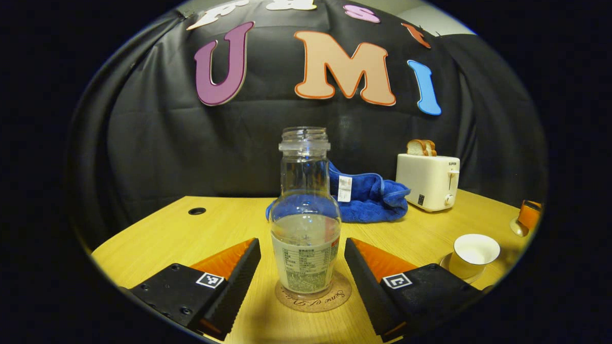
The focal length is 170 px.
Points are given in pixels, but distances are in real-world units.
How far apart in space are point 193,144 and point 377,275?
1.793 feet

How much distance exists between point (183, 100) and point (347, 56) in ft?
1.813

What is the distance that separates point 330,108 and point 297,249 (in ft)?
1.412

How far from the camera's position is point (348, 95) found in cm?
41.8

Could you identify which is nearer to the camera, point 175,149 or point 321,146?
point 321,146

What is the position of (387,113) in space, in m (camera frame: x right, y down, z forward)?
(0.261, -0.215, 0.446)

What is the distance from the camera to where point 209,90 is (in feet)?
1.221

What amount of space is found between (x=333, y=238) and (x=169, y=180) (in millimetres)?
590

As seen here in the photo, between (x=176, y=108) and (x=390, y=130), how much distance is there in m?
0.710

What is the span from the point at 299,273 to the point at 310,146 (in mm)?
110

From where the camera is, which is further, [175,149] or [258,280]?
[175,149]

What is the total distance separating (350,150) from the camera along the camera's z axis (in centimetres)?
46.5

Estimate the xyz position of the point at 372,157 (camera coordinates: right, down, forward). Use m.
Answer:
(0.205, -0.052, 0.476)

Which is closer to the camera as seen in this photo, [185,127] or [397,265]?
[397,265]

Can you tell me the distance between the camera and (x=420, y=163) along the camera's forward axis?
0.351 meters

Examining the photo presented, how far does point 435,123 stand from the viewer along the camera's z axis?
0.465m

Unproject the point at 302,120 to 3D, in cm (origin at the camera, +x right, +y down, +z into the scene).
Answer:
(-1.0, -16.2, 43.3)

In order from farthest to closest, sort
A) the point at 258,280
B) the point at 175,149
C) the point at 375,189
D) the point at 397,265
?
1. the point at 175,149
2. the point at 375,189
3. the point at 258,280
4. the point at 397,265

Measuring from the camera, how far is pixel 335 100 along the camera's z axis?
42.4cm

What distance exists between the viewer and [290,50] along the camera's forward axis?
365 millimetres

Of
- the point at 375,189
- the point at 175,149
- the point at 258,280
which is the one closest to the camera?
the point at 258,280

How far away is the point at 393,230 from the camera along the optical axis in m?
0.263

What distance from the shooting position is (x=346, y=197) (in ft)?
1.065
